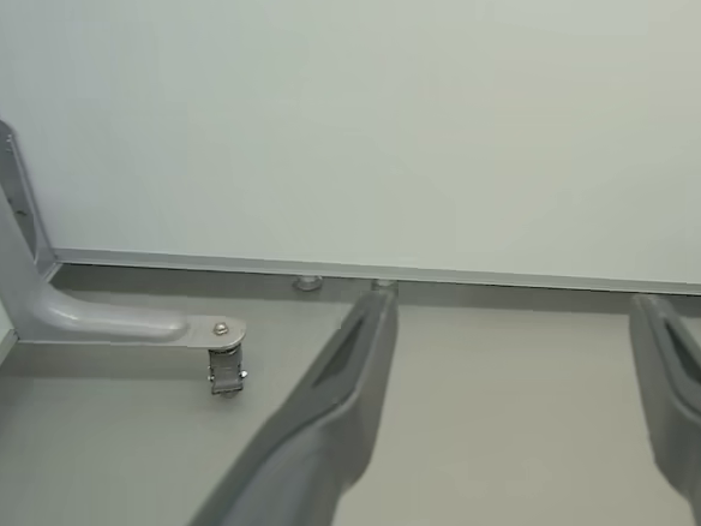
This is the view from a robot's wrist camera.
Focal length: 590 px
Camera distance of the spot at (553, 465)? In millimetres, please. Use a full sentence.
The picture puts the spot at (553, 465) at a depth of 631 millimeters.
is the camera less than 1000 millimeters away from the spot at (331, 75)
Yep
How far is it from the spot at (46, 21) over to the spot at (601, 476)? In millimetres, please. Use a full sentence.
Going straight from the spot at (46, 21) to the spot at (601, 476) covers 755 millimeters.
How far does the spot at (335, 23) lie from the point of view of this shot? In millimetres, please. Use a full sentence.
From where the picture was taken, the spot at (335, 23) is about 636 millimeters away.
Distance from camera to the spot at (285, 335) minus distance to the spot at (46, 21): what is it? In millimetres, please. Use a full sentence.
From the viewpoint, the spot at (285, 335) is farther than the spot at (46, 21) by approximately 158 millimeters.
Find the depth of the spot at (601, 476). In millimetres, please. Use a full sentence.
The camera is separated from the spot at (601, 476) by 616 millimeters.
